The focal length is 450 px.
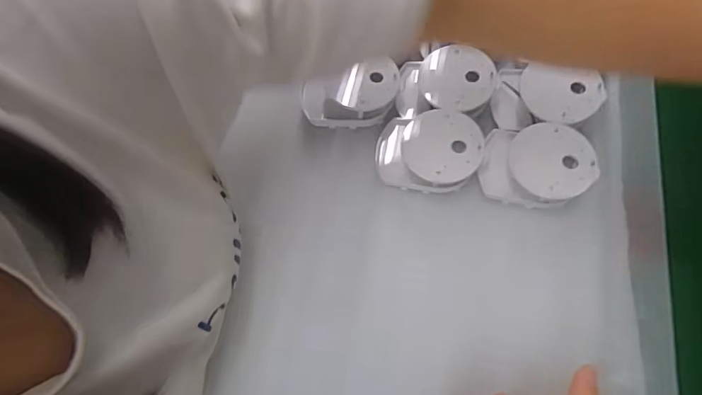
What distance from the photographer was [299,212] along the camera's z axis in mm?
370

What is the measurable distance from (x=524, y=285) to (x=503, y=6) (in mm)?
214

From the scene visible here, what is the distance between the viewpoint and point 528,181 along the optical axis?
1.127 ft

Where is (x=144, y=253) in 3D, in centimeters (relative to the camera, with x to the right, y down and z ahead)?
(-11.4, 3.1, 25.0)

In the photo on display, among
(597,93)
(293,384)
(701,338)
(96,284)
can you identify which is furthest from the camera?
(701,338)

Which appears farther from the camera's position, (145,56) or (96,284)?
(96,284)

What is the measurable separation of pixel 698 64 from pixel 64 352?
0.34 meters

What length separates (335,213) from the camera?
1.220 ft

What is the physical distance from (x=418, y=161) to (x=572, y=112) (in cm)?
13.0

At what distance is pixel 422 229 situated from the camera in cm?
37.0

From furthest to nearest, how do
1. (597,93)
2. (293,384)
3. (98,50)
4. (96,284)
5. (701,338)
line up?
(701,338)
(597,93)
(293,384)
(96,284)
(98,50)

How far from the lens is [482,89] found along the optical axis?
373 mm

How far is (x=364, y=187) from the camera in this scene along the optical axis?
37.4 cm

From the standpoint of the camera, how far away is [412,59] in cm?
41.2

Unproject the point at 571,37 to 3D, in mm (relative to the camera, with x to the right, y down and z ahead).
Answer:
(114, -82, 234)

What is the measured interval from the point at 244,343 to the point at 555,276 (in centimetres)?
24.1

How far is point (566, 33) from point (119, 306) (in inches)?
10.79

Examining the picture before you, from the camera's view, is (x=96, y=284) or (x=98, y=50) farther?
(x=96, y=284)

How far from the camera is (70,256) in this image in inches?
8.29

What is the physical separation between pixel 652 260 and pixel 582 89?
0.15 metres

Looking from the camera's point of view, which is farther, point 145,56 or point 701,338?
point 701,338

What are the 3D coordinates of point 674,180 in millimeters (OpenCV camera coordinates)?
(334, -18, 469)

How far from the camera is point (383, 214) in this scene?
0.37 metres
